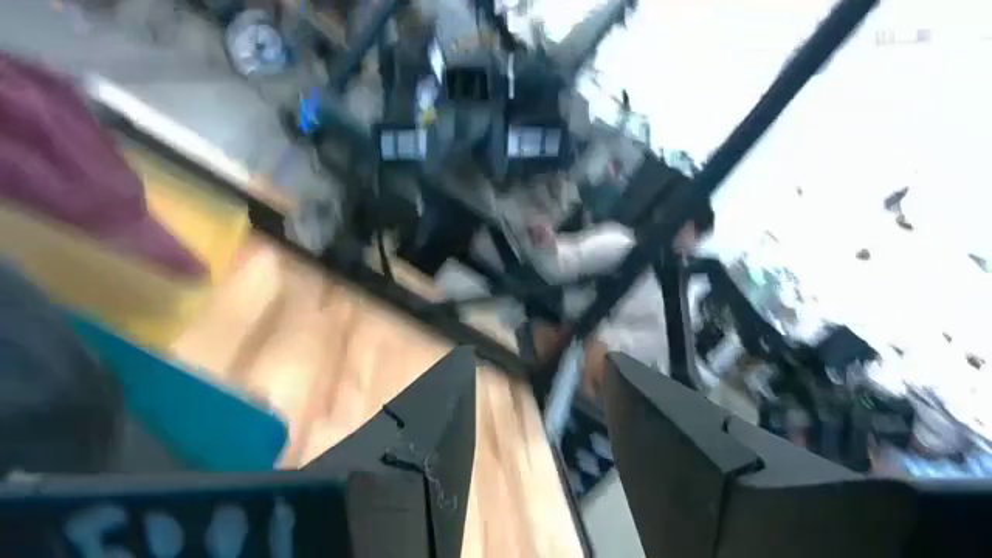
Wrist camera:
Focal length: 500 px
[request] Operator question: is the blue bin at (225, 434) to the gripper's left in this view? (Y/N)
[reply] Y
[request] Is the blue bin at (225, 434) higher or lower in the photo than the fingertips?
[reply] lower
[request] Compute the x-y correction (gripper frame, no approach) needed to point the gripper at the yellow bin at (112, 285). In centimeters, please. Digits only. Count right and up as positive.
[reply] -29.5, -7.0
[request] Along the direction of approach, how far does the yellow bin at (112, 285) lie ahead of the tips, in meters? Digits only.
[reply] 0.243
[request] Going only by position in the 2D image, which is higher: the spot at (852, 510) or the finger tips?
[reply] the finger tips
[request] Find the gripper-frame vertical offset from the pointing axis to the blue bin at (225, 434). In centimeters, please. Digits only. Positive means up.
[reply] -14.6
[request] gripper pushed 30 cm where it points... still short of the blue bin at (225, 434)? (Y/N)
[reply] N
